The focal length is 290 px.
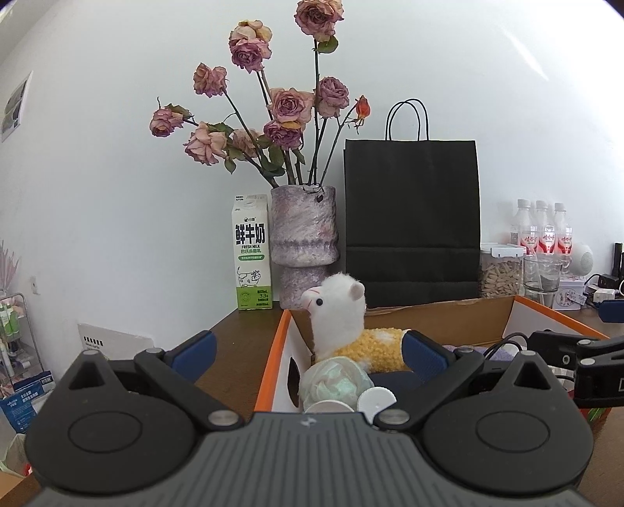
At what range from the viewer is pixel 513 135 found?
0.52 m

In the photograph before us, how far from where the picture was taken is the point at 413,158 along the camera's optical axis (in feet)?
1.59

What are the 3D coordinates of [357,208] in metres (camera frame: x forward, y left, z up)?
(0.508, -0.085, 0.093)

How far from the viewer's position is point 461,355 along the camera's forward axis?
90mm

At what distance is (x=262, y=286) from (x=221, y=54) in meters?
0.61

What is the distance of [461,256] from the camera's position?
1.568 feet

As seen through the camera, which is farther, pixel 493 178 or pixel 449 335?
pixel 493 178

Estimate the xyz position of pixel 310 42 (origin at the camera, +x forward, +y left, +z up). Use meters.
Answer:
(0.564, -0.003, 0.532)

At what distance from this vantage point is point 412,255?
19.68 inches

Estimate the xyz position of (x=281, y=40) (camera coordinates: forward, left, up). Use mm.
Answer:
(574, 70, 552)

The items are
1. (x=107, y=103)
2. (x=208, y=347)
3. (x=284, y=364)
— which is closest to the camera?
(x=208, y=347)

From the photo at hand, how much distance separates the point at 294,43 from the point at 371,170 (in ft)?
1.34

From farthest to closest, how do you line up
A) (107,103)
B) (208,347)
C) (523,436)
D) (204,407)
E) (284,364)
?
1. (107,103)
2. (284,364)
3. (208,347)
4. (204,407)
5. (523,436)

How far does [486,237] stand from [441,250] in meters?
0.18

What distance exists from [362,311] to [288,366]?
91mm

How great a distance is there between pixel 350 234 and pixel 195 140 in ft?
1.02

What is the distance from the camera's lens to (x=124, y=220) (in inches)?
28.54

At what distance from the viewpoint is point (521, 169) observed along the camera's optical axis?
0.53 meters

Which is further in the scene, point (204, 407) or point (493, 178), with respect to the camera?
point (493, 178)

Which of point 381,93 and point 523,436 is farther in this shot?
point 381,93

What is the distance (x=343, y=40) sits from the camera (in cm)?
55.0

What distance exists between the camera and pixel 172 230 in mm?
699

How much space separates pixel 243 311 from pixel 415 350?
1.615ft
